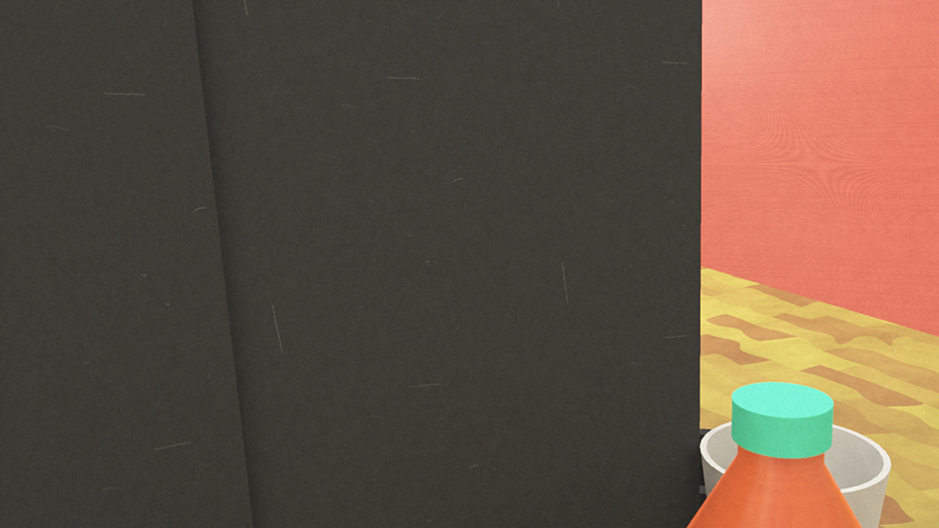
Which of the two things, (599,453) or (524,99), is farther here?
(599,453)

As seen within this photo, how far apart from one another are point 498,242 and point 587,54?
0.09 m

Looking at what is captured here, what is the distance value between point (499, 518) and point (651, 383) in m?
0.10

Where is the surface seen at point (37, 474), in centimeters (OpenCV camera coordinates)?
(-15.0, 7.3, 30.4)

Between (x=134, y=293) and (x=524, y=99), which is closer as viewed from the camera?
(x=134, y=293)

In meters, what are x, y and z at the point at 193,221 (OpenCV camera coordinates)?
(-0.102, -0.016, 0.323)

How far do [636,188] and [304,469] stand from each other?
0.633ft

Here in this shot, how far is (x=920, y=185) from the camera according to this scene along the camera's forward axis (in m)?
3.12

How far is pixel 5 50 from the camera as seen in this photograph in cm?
27.9

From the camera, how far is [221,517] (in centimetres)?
34.7

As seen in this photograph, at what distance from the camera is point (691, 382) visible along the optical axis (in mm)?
437

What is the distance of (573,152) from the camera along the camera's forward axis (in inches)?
15.27

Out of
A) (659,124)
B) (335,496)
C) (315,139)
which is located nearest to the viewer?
(315,139)

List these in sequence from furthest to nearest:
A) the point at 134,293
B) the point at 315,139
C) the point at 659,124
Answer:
the point at 659,124 > the point at 315,139 > the point at 134,293

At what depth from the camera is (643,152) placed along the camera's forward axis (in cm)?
40.2

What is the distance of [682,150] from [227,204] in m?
0.21

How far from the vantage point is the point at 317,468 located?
0.37m

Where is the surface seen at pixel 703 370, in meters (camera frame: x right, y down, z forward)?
(0.229, 0.104, 0.858)

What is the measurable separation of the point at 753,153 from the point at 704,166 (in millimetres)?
189

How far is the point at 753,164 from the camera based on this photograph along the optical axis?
3359mm

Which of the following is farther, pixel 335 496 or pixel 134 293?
pixel 335 496

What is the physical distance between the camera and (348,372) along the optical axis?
365 millimetres

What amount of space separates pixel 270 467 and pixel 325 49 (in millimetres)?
170
